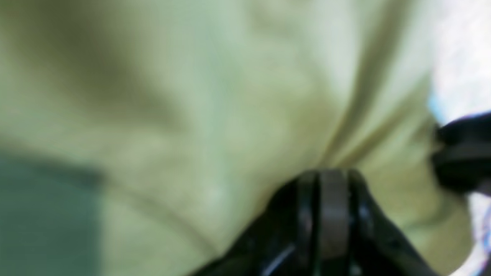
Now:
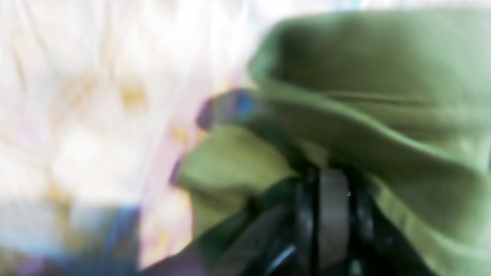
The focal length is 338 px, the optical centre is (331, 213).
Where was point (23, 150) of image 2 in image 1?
out of view
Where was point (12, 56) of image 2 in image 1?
out of view
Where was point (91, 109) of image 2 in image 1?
out of view
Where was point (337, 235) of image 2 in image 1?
moved
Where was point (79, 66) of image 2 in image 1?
out of view
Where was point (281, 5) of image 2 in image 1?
out of view
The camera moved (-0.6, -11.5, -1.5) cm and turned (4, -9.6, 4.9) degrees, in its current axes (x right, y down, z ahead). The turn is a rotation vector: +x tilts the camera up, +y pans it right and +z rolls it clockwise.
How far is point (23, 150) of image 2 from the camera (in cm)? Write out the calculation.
Same point in image 1: out of view, so can't triangulate
Depth by eye ≈ 9.1 cm
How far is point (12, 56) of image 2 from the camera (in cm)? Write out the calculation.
Same point in image 1: out of view, so can't triangulate
Depth by eye ≈ 8.9 cm
